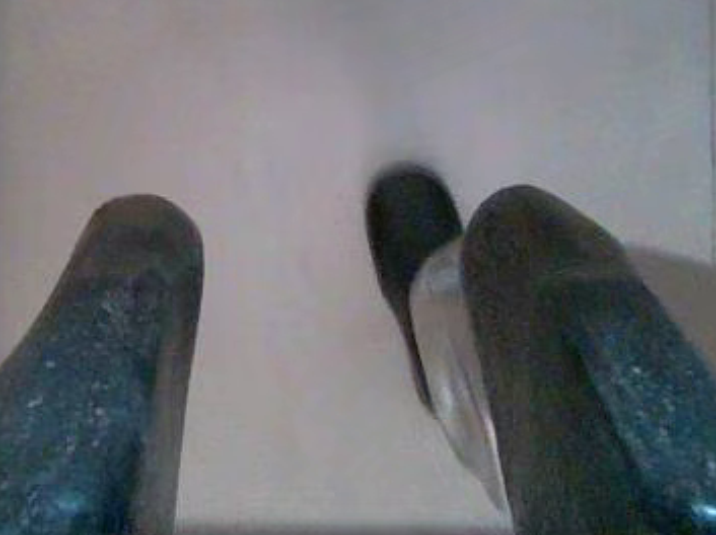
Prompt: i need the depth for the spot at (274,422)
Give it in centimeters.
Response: 65 centimeters

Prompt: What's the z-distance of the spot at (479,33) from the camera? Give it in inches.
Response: 24 inches

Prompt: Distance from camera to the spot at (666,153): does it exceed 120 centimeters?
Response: no

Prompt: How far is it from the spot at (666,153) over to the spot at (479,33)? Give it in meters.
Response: 0.17 meters

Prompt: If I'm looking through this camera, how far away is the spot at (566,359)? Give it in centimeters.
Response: 7 centimeters

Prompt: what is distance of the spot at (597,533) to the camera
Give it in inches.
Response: 3 inches

